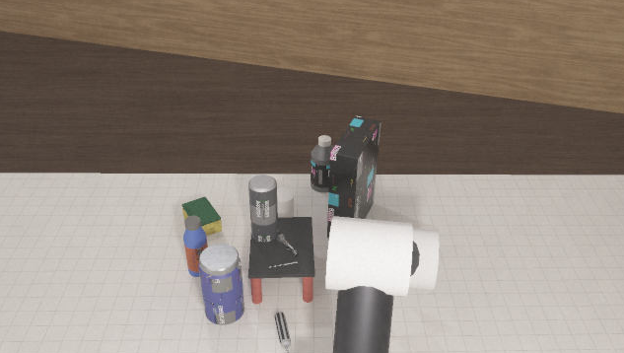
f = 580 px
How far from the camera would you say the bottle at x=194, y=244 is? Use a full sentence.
In camera coordinates, the bottle at x=194, y=244 has a depth of 1140 mm.
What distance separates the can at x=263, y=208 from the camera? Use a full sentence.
Looking through the camera, the can at x=263, y=208 is about 1097 mm away.
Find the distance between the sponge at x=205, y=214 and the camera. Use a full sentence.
Looking through the camera, the sponge at x=205, y=214 is about 1291 mm away.
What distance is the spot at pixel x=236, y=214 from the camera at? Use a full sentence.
The estimated depth of the spot at pixel x=236, y=214 from the camera is 1354 mm.
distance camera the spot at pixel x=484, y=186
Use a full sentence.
The spot at pixel x=484, y=186 lies at roughly 1449 mm from the camera.
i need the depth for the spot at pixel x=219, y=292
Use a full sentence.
The spot at pixel x=219, y=292 is at a depth of 1037 mm.
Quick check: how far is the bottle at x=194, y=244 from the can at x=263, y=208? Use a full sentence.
Measured in 3D, the distance from the bottle at x=194, y=244 to the can at x=263, y=208 is 160 mm.
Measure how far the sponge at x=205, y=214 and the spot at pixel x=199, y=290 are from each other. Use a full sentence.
The direct distance between the sponge at x=205, y=214 and the spot at pixel x=199, y=290 works out to 190 mm.
